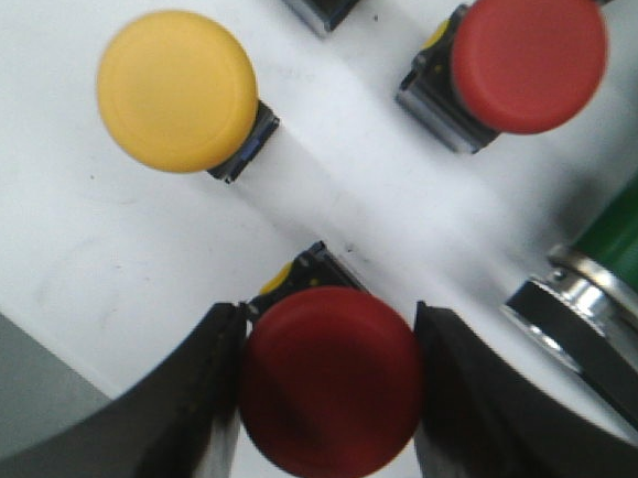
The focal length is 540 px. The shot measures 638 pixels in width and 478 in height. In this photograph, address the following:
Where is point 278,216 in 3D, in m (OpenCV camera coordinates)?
(-0.016, -0.009, 0.210)

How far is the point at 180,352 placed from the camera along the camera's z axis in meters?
0.10

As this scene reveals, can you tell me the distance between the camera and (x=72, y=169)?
0.21 meters

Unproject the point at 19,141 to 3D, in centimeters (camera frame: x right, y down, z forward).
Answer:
(-11.1, -3.6, 20.4)

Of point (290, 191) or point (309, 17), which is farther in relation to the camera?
point (290, 191)

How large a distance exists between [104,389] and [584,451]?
19.2 cm

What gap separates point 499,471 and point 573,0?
0.368 feet

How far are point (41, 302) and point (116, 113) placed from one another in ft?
0.37

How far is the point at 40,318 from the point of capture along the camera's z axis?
0.21m

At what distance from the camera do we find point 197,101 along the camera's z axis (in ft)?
0.43

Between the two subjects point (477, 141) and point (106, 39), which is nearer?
point (477, 141)

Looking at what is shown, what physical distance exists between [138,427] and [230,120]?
8.0 centimetres

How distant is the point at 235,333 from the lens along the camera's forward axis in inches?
4.43

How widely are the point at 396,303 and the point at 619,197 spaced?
9.2 centimetres

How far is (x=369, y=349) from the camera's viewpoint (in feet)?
0.36

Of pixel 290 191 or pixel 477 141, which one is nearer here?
pixel 477 141

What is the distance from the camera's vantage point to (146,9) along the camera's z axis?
20.0 centimetres

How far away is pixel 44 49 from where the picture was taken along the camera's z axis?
20.0 cm

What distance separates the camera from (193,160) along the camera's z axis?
13.3cm

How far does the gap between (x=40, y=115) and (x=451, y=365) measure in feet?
0.58

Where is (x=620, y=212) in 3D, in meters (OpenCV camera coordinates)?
(0.084, -0.008, 0.149)
